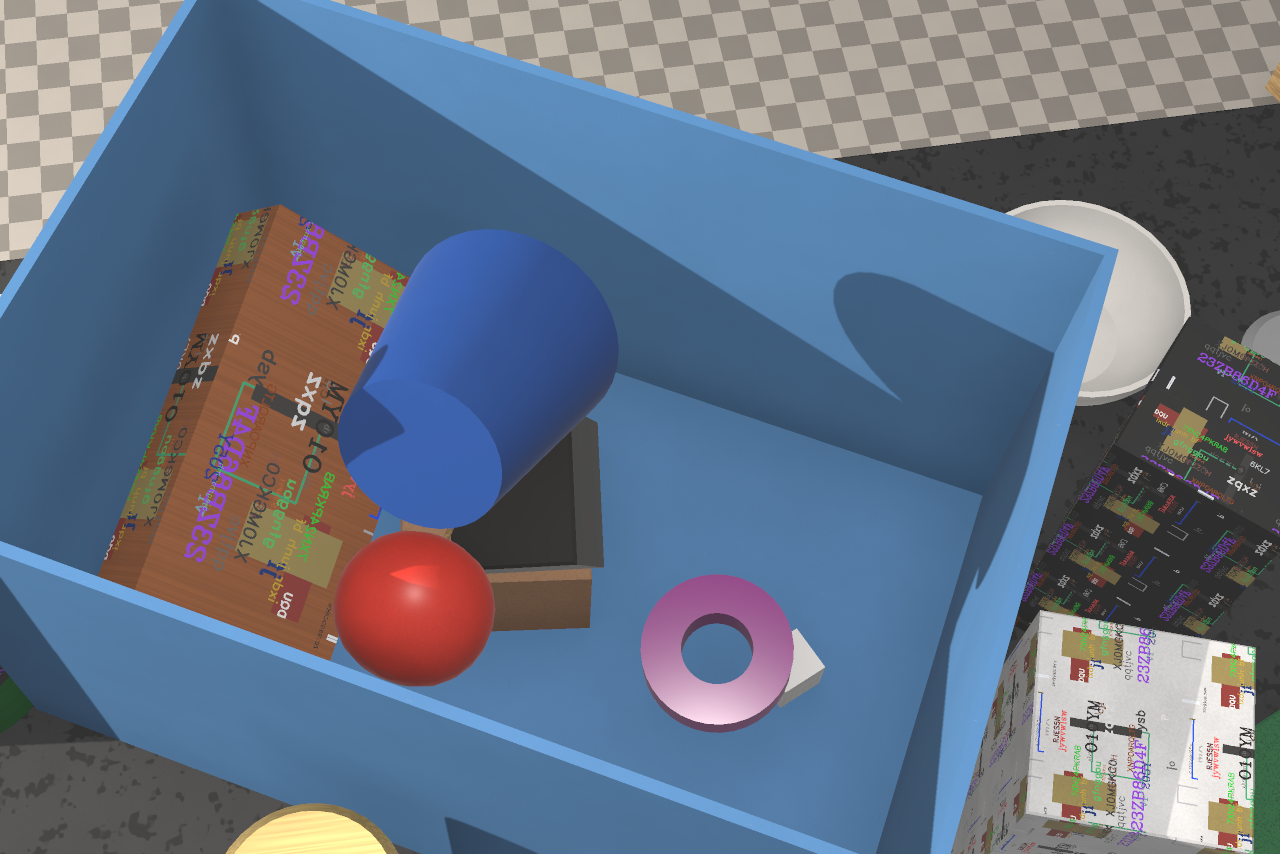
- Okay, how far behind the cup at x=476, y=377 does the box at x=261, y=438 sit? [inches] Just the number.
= 5.1
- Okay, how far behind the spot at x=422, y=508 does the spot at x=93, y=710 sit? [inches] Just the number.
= 4.9
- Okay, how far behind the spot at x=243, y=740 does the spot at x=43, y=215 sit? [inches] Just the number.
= 43.4
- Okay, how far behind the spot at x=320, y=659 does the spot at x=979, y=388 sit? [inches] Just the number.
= 7.8
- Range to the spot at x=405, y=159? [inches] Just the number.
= 31.1
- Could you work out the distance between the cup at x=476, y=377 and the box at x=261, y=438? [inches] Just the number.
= 6.5
